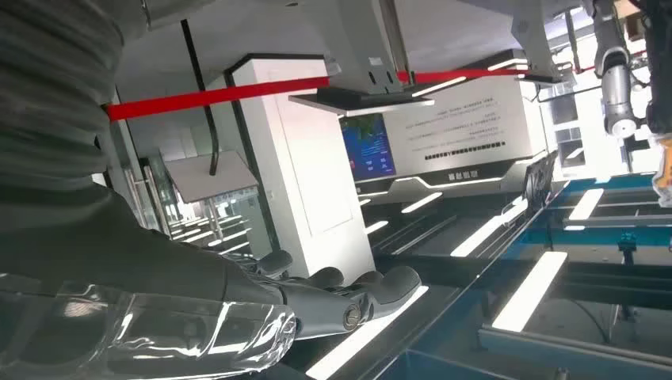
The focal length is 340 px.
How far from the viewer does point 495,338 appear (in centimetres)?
212.3

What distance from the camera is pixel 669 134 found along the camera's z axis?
129.7 cm

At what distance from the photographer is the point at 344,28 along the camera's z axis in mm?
1168

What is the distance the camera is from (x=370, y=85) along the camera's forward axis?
117.4 cm

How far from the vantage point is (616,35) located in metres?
1.362

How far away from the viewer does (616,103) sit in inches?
54.93

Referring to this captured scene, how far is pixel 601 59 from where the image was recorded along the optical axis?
141.0 centimetres

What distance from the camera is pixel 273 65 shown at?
337.1cm

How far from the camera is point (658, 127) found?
52.41 inches
